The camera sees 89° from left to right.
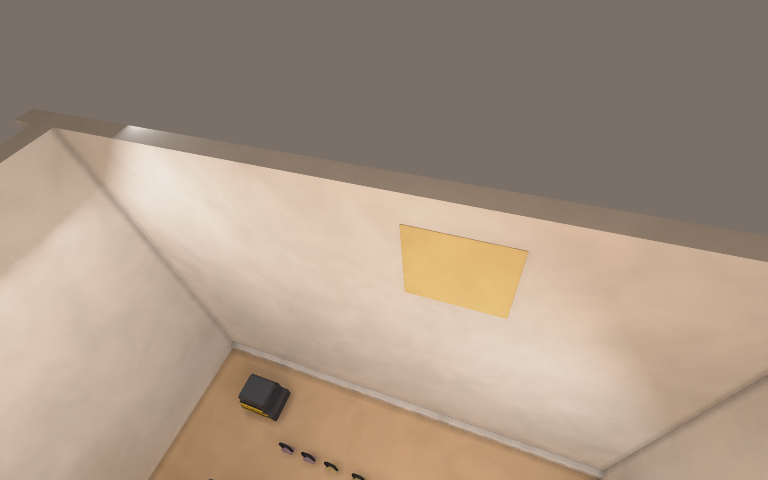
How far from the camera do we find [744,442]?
1.505 m

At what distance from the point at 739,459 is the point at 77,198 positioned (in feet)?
10.847

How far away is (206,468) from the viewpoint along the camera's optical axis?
3.124 meters

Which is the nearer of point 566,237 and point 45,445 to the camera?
point 566,237

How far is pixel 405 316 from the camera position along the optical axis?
2142 mm

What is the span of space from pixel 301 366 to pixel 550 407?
6.978 feet

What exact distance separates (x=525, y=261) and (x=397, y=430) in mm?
2302

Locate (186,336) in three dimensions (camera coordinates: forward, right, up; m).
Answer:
(3.163, -1.602, -0.783)

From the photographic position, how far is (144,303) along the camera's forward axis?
2709 mm

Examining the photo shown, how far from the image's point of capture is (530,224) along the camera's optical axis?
1325 millimetres

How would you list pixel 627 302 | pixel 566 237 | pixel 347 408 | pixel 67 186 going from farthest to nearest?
pixel 347 408, pixel 67 186, pixel 627 302, pixel 566 237

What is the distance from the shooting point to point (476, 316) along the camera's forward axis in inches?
74.17

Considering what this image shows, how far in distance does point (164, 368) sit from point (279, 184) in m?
2.219

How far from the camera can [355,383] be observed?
11.149 ft

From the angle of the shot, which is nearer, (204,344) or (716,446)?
(716,446)

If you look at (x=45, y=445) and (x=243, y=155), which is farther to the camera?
(x=45, y=445)

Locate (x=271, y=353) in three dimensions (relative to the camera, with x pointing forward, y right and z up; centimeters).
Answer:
(362.7, -104.6, -105.6)

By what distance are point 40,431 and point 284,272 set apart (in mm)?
1652

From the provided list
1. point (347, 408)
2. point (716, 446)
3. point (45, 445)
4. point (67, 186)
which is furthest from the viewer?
point (347, 408)

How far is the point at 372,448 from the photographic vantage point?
3115mm

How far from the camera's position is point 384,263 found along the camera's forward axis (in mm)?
1822

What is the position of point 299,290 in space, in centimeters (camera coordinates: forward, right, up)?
(237.6, -51.5, -30.8)

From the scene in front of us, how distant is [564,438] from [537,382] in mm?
816
